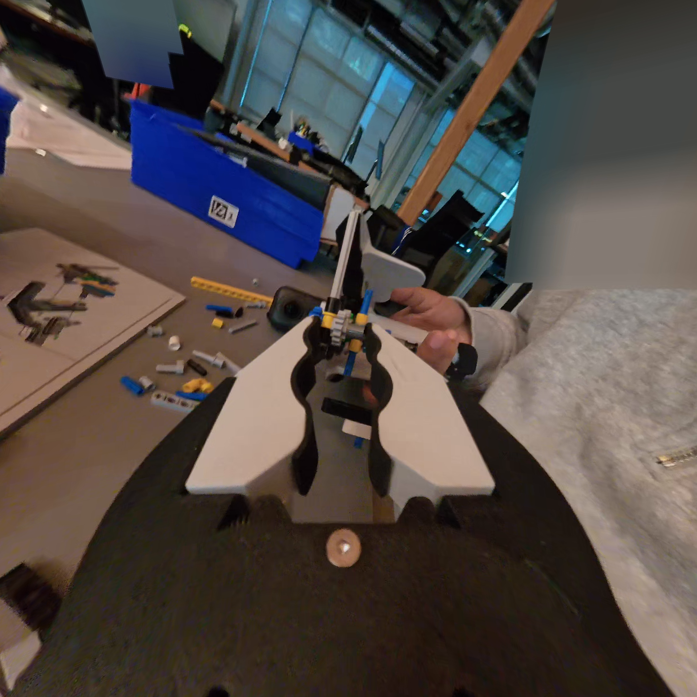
Which sits closer to the camera, the instruction booklet at (56, 320) or the grey bench at (94, 452), in this frame?
The grey bench

Along the viewing direction, how far away is the yellow beam at (230, 290)? A rough figure will do. Don't use digits.
Three hundred twenty-two millimetres

Please compute the straight-line distance between the yellow beam at (230, 290) and the blue bin at (226, 203). A rough figure will do. Don't use digits.
One hundred ninety-five millimetres

depth of the wooden post at (475, 109)
A rough figure will do. Don't use digits.
Two thousand two hundred sixty-one millimetres

Depth ordering question: the lego model at (341, 331) in front of the blue bin at (226, 203) relative to the camera? (Y/N)
Y

What's the 3D distance the grey bench at (94, 452) to the lego model at (341, 331)? A rough figure will do. Don't use digits.
One hundred thirty-nine millimetres

What's the distance to the spot at (566, 332) from the camera position? A rough figure will do. Don't use digits.
Two hundred thirty-two millimetres

